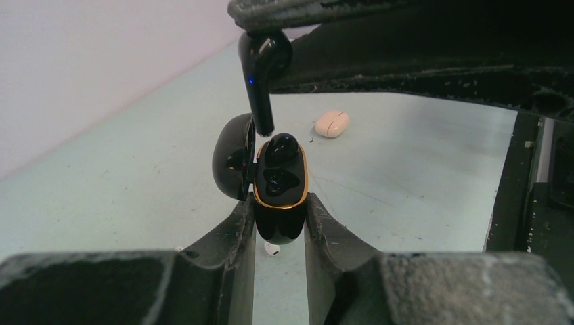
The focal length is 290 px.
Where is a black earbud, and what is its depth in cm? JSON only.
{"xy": [266, 51], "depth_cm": 7.8}
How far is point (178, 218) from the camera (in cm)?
38.2
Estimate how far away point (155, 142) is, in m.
0.525
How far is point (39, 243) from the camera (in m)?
0.388
